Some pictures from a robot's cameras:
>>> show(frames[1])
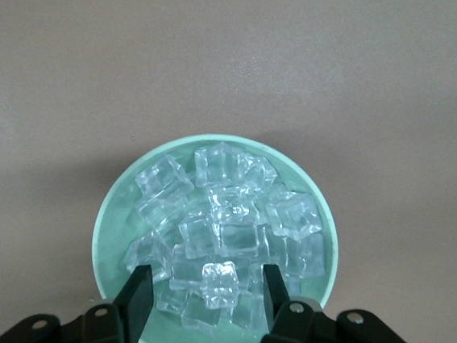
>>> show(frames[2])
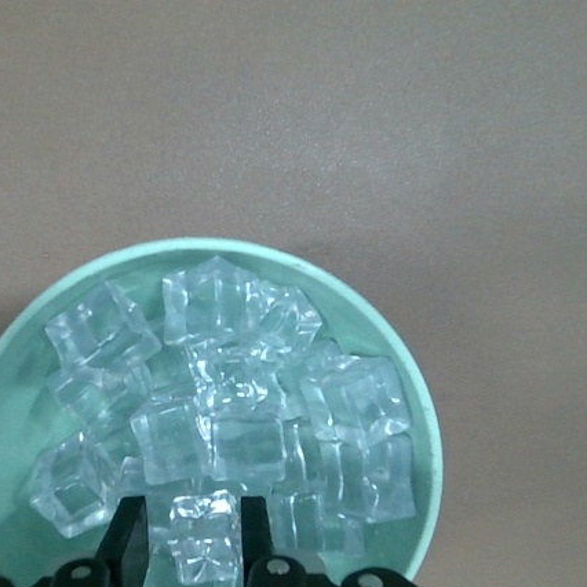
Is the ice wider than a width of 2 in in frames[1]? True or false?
False
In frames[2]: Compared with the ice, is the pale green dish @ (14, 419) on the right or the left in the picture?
Left
